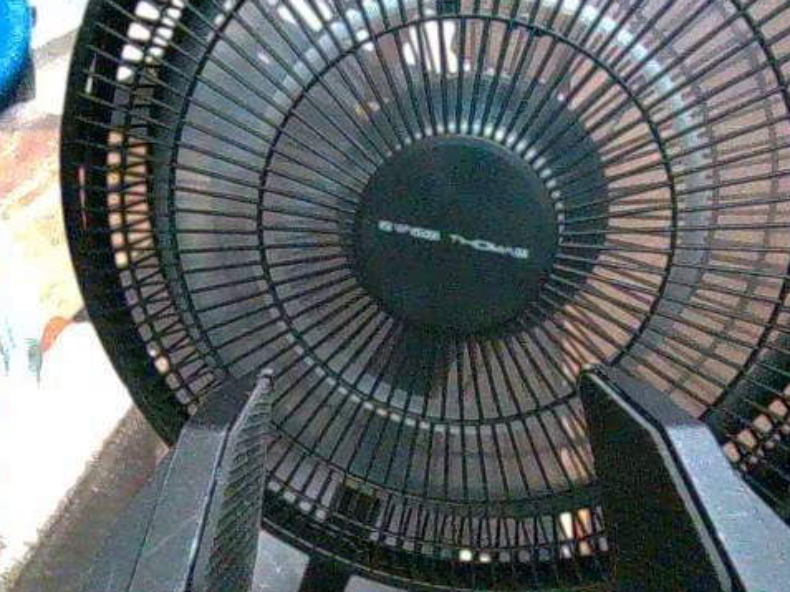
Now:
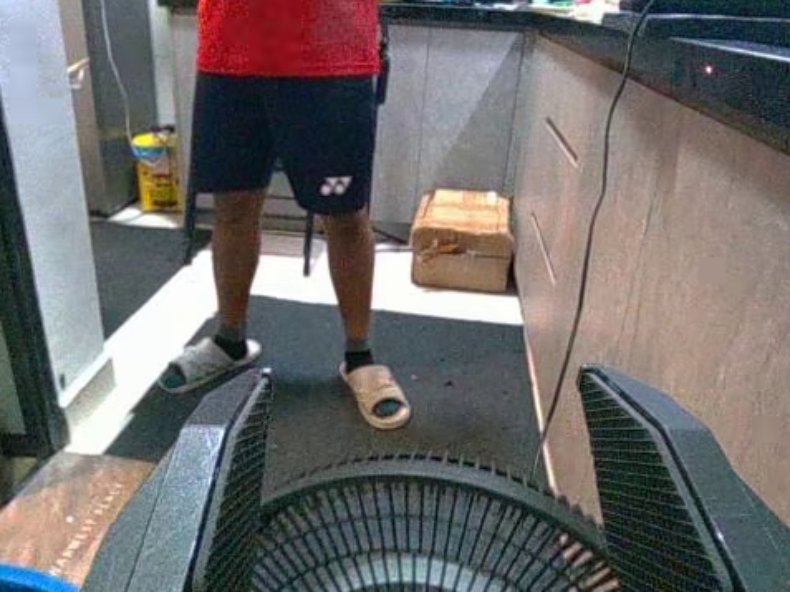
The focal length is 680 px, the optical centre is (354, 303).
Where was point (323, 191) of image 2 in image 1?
out of view
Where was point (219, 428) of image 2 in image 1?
on the gripper
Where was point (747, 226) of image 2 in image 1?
out of view
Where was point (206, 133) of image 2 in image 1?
out of view
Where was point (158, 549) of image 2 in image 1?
on the gripper
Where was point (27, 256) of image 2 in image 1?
out of view
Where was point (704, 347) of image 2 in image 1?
out of view
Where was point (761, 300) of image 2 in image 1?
out of view
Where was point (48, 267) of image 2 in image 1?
out of view
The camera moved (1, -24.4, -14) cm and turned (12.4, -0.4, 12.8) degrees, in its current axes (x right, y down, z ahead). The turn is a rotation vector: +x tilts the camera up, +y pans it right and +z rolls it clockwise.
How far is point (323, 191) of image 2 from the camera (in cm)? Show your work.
Same point in image 1: out of view, so can't triangulate
Depth by eye ≈ 130.3 cm
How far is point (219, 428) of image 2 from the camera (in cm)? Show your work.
Same point in image 1: it moves with the camera, so can't triangulate
Depth by eye ≈ 8.8 cm
